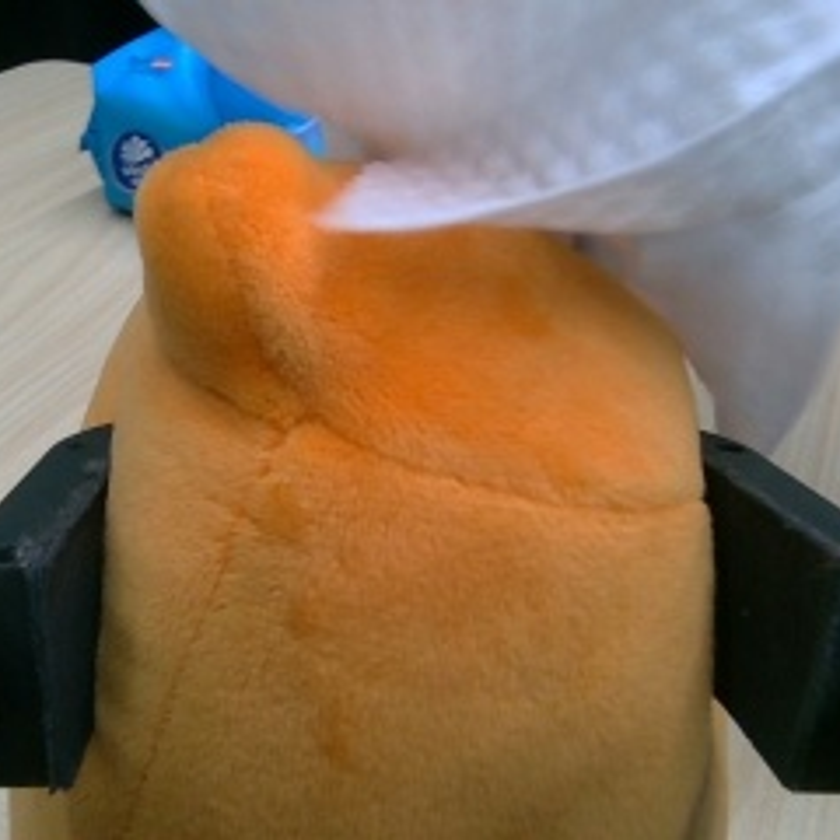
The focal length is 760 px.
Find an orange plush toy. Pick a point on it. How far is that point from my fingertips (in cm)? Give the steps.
Where the fingertips would meet: pixel (390, 470), depth ≈ 11.4 cm
Orange plush toy: pixel (407, 579), depth ≈ 6.6 cm
Ahead = object depth - fingertip depth = 6.6 - 11.4 = -4.8 cm
Right of the fingertips ≈ -0.2 cm
Down from the fingertips ≈ 0.6 cm
Distance = √(ahead² + right² + down²) = √((-4.8)² + (-0.2)² + 0.6²) = 4.8 cm
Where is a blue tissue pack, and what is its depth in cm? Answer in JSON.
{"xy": [162, 120], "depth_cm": 32.6}
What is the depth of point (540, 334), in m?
0.07
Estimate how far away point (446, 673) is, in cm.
6.5
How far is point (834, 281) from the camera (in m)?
0.10
